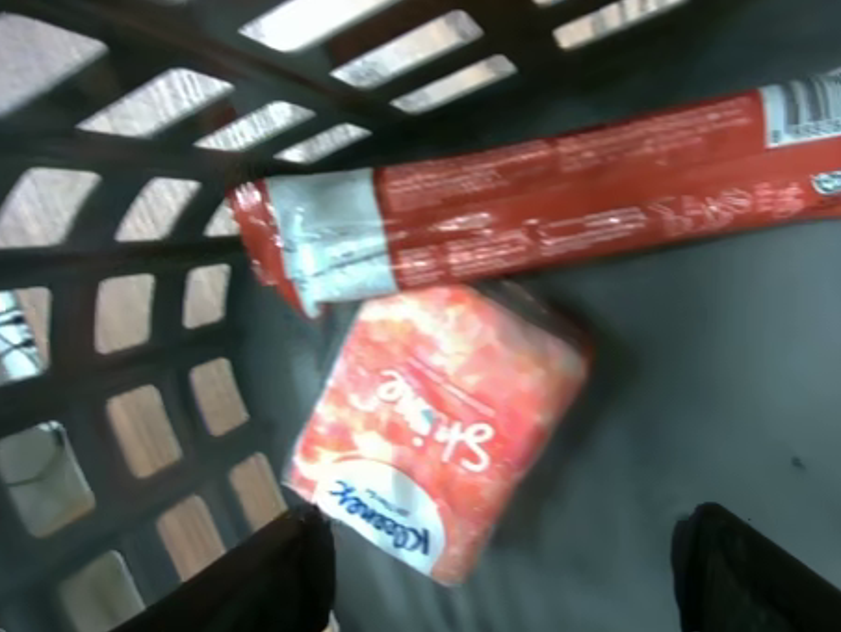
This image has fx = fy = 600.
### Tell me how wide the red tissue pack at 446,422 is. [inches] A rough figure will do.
roughly 2in

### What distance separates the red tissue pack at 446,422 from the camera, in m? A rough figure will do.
roughly 0.14m

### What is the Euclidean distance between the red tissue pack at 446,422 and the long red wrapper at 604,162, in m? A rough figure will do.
roughly 0.07m

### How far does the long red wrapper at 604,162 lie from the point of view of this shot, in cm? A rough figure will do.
roughly 13cm

